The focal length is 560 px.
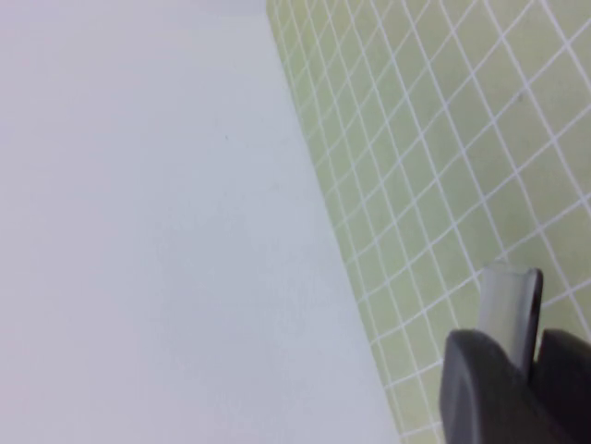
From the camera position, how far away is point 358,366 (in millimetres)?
575

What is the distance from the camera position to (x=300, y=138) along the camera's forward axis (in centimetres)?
71.5

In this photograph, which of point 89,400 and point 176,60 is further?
point 176,60

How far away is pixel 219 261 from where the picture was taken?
56.8cm

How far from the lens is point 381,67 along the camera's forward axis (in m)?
0.565

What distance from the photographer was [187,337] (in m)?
0.514

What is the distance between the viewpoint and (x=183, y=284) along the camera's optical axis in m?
0.539

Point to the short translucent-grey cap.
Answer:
(509, 310)

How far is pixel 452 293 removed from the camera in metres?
0.469

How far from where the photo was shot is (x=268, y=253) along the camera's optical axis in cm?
59.7

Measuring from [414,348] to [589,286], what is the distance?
7.87 inches

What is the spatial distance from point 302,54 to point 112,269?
1.297 feet

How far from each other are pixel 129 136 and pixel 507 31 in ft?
1.274

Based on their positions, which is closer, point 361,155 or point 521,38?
point 521,38

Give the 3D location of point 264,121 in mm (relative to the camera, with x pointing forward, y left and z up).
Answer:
(697, 35, 141)

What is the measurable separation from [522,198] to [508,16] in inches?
5.24

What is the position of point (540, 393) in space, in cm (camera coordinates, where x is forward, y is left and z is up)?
(10.8, -4.8, -3.0)
